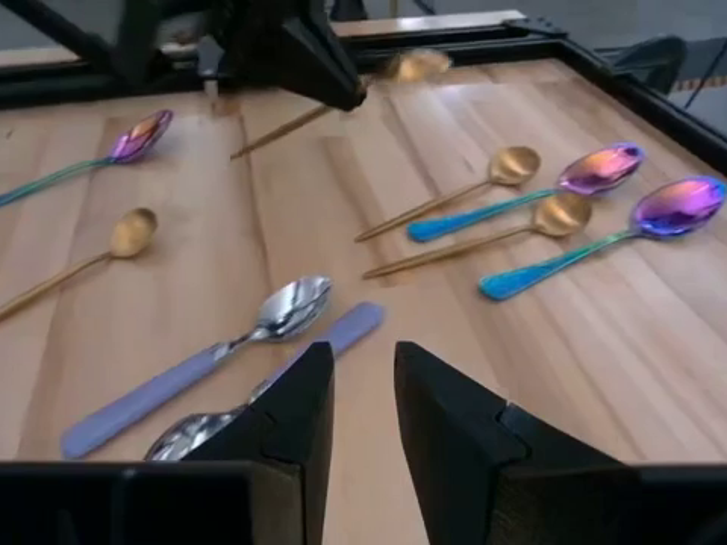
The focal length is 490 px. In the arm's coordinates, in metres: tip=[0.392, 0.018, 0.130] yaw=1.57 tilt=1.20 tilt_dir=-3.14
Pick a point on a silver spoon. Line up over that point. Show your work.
Silver spoon: pixel (291, 309)
Spot straight below the gripper: below the image
Offset right in the image ≈ -0.031 m
Offset up in the image ≈ 0.134 m
Image right, in the arm's axes = (cos(yaw), sin(yaw)) = (cos(1.57), sin(1.57)) = (0.001, 1.000)
Image up, in the arm's axes = (-sin(yaw), cos(yaw)) = (-1.000, 0.001)
Move = offset right * image right + offset up * image up = -0.031 * (0.001, 1.000) + 0.134 * (-1.000, 0.001) = (-0.134, -0.031) m
New position = tip + move = (0.392, 0.018) + (-0.134, -0.031) = (0.258, -0.013) m
Length of the move = sqrt((-0.134)^2 + (-0.031)^2) = 0.138 m
Lined up before the move (within 0.02 m)? 0.138 >= 0.02, so no
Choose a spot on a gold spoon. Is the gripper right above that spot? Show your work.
Gold spoon: pixel (137, 226)
Spot straight below the gripper: below the image
Offset right in the image ≈ -0.144 m
Offset up in the image ≈ 0.212 m
Image right, in the arm's axes = (cos(yaw), sin(yaw)) = (cos(1.57), sin(1.57)) = (0.001, 1.000)
Image up, in the arm's axes = (-sin(yaw), cos(yaw)) = (-1.000, 0.001)
Move = offset right * image right + offset up * image up = -0.144 * (0.001, 1.000) + 0.212 * (-1.000, 0.001) = (-0.212, -0.144) m
New position = tip + move = (0.392, 0.018) + (-0.212, -0.144) = (0.180, -0.126) m
Length of the move = sqrt((-0.212)^2 + (-0.144)^2) = 0.256 m
Lined up (within 0.02 m)? 0.256 >= 0.02, so no
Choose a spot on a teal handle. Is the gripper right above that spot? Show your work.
Teal handle: pixel (436, 227)
Spot straight below the gripper: below the image
Offset right in the image ≈ 0.071 m
Offset up in the image ≈ 0.225 m
Image right, in the arm's axes = (cos(yaw), sin(yaw)) = (cos(1.57), sin(1.57)) = (0.001, 1.000)
Image up, in the arm's axes = (-sin(yaw), cos(yaw)) = (-1.000, 0.001)
Move = offset right * image right + offset up * image up = 0.071 * (0.001, 1.000) + 0.225 * (-1.000, 0.001) = (-0.225, 0.071) m
New position = tip + move = (0.392, 0.018) + (-0.225, 0.071) = (0.167, 0.089) m
Length of the move = sqrt((-0.225)^2 + 0.071^2) = 0.236 m
Lined up (within 0.02 m)? 0.236 >= 0.02, so no
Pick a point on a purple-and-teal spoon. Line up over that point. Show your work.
Purple-and-teal spoon: pixel (140, 138)
Spot straight below the gripper: below the image
Offset right in the image ≈ -0.176 m
Offset up in the image ≈ 0.339 m
Image right, in the arm's axes = (cos(yaw), sin(yaw)) = (cos(1.57), sin(1.57)) = (0.001, 1.000)
Image up, in the arm's axes = (-sin(yaw), cos(yaw)) = (-1.000, 0.001)
Move = offset right * image right + offset up * image up = -0.176 * (0.001, 1.000) + 0.339 * (-1.000, 0.001) = (-0.339, -0.176) m
New position = tip + move = (0.392, 0.018) + (-0.339, -0.176) = (0.053, -0.158) m
Length of the move = sqrt((-0.339)^2 + (-0.176)^2) = 0.382 m
Lined up before the move (within 0.02 m)? 0.382 >= 0.02, so no
